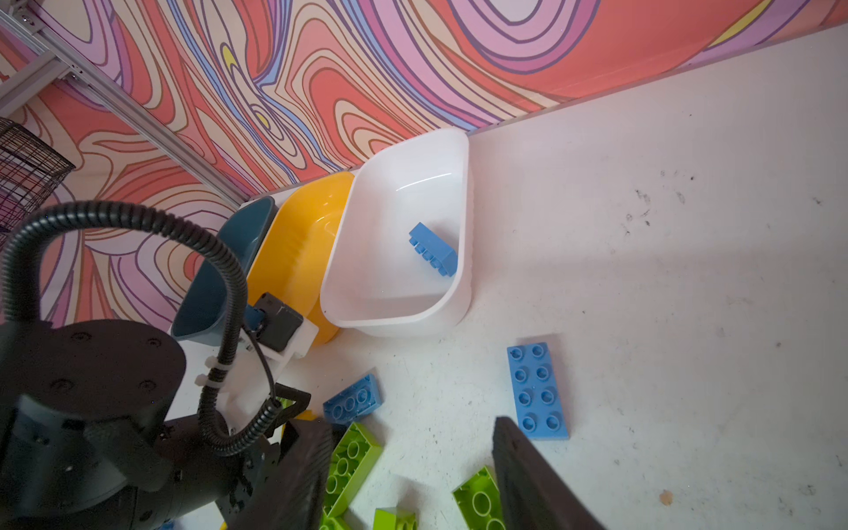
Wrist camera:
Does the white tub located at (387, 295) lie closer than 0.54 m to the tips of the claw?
Yep

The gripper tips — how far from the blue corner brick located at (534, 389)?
Around 0.172 m

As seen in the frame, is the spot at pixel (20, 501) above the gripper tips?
Nope

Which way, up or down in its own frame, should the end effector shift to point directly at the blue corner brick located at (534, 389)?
Down

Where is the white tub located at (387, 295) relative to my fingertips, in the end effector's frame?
Left 0.021 m, down 0.110 m and forward 0.248 m

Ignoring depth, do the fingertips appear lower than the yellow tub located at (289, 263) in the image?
Yep

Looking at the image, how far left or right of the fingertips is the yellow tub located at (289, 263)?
Left 0.186 m

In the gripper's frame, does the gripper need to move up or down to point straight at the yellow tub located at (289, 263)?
Down

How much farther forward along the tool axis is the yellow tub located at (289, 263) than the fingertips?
Around 0.375 m

